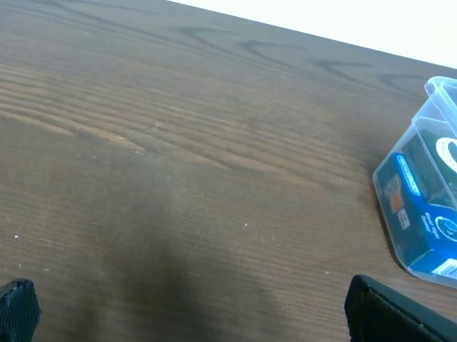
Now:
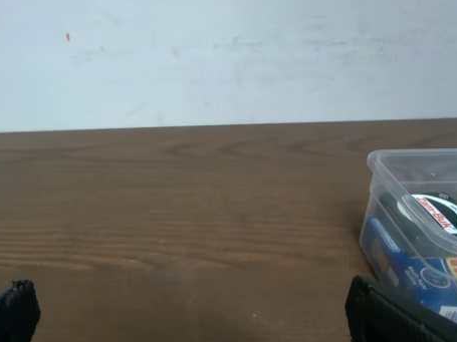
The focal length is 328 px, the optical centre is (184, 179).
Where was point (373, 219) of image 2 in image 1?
[398, 155]
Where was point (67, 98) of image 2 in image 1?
out of view
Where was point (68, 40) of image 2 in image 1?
out of view
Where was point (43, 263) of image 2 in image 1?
[15, 116]
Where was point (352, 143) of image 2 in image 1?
[385, 76]
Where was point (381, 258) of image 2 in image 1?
[395, 197]
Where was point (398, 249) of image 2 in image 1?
[418, 192]
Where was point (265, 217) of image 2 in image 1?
[277, 127]
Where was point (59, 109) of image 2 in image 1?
out of view
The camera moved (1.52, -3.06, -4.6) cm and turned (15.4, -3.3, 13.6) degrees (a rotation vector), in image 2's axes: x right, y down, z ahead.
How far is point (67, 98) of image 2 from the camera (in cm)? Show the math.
Match in image 1: out of view, so can't triangulate
Depth by eye ~ 57.8 cm
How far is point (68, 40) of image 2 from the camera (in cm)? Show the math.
Match in image 1: out of view, so can't triangulate
Depth by eye ~ 52.2 cm
